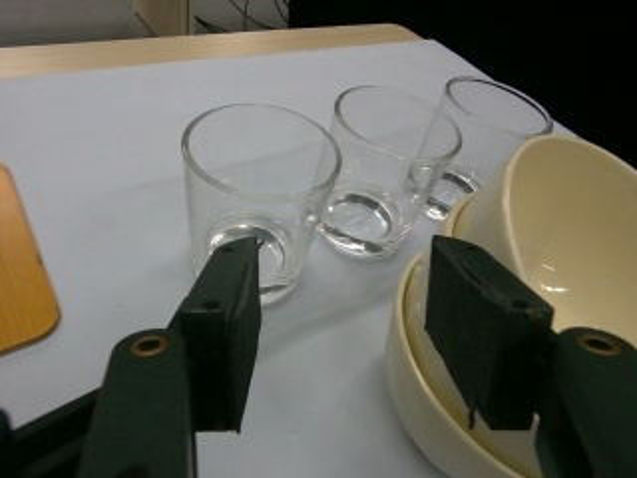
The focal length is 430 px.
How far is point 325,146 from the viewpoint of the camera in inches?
8.56

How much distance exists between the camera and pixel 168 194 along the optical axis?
0.28 m

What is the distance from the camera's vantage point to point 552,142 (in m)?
0.17

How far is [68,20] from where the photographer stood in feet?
6.03

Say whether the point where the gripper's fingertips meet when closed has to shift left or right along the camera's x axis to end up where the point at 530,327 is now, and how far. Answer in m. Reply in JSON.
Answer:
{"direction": "right", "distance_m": 0.027}

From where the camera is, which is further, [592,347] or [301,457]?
[301,457]

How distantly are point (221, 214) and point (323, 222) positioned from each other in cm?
10.7

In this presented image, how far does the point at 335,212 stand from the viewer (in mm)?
265

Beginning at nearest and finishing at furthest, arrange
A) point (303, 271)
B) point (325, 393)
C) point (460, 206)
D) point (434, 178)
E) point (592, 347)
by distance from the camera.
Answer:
point (592, 347) → point (460, 206) → point (325, 393) → point (434, 178) → point (303, 271)

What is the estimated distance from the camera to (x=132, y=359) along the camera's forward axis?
2.55 inches

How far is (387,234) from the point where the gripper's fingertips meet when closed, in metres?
0.16

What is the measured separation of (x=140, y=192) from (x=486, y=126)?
22.3 cm

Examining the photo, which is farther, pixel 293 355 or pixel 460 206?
pixel 293 355

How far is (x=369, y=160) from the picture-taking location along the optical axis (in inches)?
8.90

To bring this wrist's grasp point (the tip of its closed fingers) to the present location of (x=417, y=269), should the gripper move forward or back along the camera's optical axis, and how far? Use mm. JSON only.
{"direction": "forward", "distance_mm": 74}

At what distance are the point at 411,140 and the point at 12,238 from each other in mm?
241

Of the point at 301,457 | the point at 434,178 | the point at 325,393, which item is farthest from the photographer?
the point at 434,178

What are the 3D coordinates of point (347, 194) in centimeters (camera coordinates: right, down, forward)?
(1.7, -2.6, 24.9)

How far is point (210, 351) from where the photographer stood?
72 millimetres

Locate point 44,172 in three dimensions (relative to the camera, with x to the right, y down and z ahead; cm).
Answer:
(-17.8, -4.3, 27.5)

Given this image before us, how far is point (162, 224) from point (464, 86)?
228mm

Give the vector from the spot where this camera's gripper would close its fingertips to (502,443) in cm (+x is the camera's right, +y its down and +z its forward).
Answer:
(4.9, 5.4, 1.7)

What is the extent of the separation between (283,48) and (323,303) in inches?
15.07

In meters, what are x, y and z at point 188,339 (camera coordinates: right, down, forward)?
(-0.022, 0.017, 0.072)

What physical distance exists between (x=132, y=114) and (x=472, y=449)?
0.33 meters

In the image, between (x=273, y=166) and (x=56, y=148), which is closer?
(x=273, y=166)

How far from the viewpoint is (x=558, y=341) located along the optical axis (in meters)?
0.07
